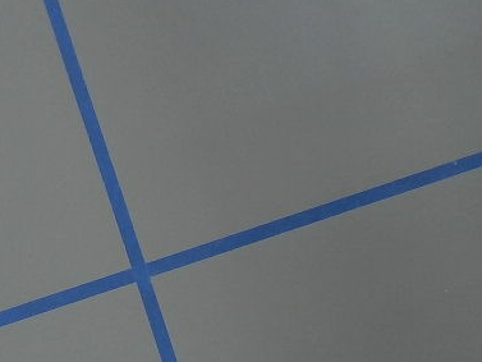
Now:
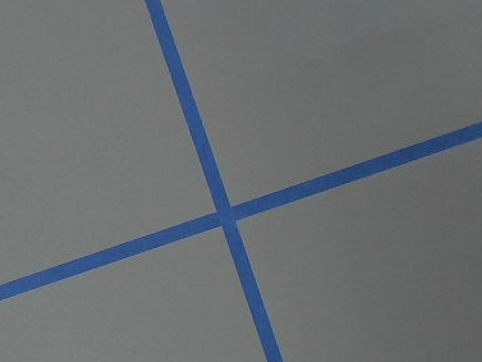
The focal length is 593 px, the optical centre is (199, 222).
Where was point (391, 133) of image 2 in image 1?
[298, 195]
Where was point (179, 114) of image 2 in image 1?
[96, 173]
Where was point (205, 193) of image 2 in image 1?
[120, 250]
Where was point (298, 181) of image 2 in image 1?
[210, 239]
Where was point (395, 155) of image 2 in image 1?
[301, 215]
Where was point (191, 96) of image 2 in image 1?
[107, 156]
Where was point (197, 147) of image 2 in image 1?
[113, 206]
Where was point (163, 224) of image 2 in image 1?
[78, 280]
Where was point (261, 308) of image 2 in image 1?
out of view
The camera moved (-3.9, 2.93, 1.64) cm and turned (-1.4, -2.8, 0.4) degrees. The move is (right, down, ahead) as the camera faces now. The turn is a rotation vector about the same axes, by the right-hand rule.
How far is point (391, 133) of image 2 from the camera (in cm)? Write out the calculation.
Match in image 1: (298, 195)
Lens distortion: small
Corrected for the turn = (298, 195) rotated by (1.4, 2.8, -0.4) degrees = (328, 179)
Parallax in x = 328 - 391 = -63 px
Pixels from centre = 328 - 199 = 129 px
Depth = (focal length * move right - pixels from centre * move ahead) / parallax = (593 * (-3.9) - 129 * 1.64) / (-63) = (-2312.7 - 211.56) / (-63) = -2524.26 / (-63) = 40.1 cm
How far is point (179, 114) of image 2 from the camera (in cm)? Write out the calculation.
Match in image 1: (96, 173)
Lens distortion: small
Corrected for the turn = (96, 173) rotated by (1.4, 2.8, -0.4) degrees = (125, 159)
Parallax in x = 125 - 179 = -54 px
Pixels from centre = 125 - 199 = -74 px
Depth = (focal length * move right - pixels from centre * move ahead) / parallax = (593 * (-3.9) - (-74) * 1.64) / (-54) = (-2312.7 - (-121.36)) / (-54) = -2191.34 / (-54) = 40.6 cm
